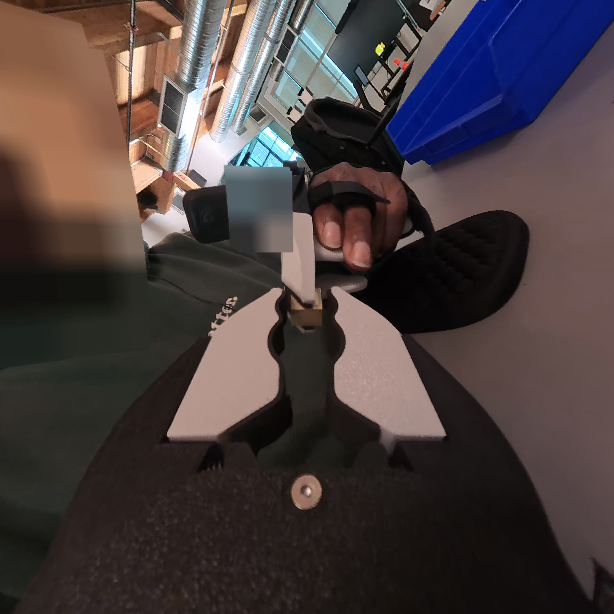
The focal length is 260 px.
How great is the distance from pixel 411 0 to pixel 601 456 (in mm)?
6278

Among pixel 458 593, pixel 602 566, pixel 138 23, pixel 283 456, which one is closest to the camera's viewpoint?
pixel 458 593

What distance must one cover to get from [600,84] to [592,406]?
31.8 centimetres

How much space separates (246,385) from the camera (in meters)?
0.07

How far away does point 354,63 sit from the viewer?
460.5 cm

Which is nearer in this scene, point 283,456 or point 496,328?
point 496,328

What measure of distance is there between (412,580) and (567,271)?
0.22m

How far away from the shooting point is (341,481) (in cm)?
5.1

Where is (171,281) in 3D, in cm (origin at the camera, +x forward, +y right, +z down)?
(31.4, -16.4, -3.1)

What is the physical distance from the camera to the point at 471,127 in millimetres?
335

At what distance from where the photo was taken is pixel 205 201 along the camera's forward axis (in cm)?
21.4

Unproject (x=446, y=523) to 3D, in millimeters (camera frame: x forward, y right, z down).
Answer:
(45, 24, 38)

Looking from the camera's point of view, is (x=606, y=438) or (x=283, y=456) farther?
(x=283, y=456)

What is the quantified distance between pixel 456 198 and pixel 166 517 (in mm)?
404

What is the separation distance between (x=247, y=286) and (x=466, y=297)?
0.766 ft

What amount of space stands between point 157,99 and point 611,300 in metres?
5.51

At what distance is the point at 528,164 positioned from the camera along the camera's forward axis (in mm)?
267

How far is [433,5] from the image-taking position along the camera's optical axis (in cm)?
405.6

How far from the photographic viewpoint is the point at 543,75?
11.17 inches

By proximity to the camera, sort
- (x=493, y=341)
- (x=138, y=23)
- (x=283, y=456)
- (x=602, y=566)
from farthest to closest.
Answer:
1. (x=138, y=23)
2. (x=283, y=456)
3. (x=493, y=341)
4. (x=602, y=566)

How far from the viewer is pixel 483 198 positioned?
0.967ft

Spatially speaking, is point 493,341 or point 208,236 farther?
point 208,236

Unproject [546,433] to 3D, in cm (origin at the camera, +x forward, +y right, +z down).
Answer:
(13.7, 12.5, 6.6)
